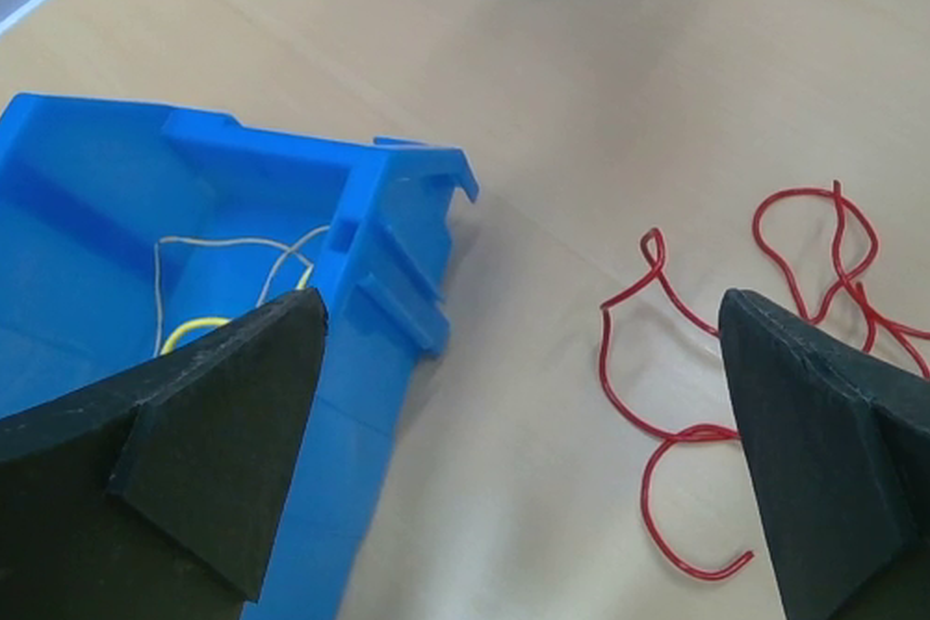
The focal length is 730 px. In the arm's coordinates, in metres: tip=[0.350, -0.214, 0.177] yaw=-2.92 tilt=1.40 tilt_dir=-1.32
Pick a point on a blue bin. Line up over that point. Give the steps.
Blue bin: at (75, 186)
Spot straight below the gripper: (594, 458)
Offset right in the picture: about -0.194 m
Offset up in the picture: about 0.093 m
Picture right, in the arm's axes = (cos(yaw), sin(yaw)) = (cos(-2.92), sin(-2.92)) = (-0.976, -0.220)
Picture up, in the arm's axes = (-sin(yaw), cos(yaw)) = (0.220, -0.976)
Move = offset right * picture right + offset up * picture up = -0.194 * (-0.976, -0.220) + 0.093 * (0.220, -0.976) = (0.210, -0.048) m
Target = tip + move = (0.350, -0.214) + (0.210, -0.048) = (0.560, -0.262) m
Length of the move = sqrt(0.210^2 + (-0.048)^2) = 0.215 m
Already lined up (within 0.02 m)? 0.215 >= 0.02, so no
